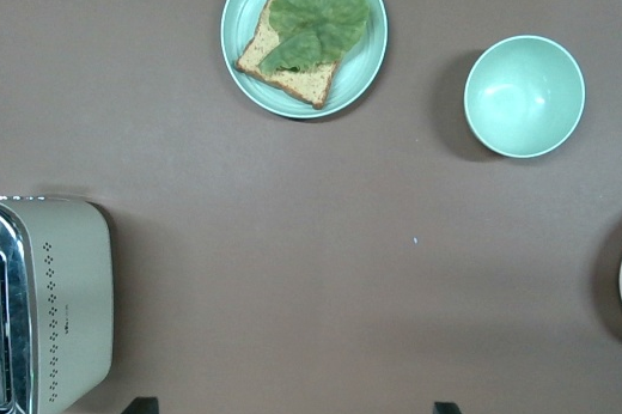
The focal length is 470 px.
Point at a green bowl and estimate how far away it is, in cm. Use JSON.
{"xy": [525, 87], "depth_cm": 56.0}
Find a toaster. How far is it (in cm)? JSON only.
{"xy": [25, 261], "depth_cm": 43.8}
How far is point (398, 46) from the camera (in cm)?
57.0
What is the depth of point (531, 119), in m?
0.562
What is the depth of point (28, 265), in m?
0.440
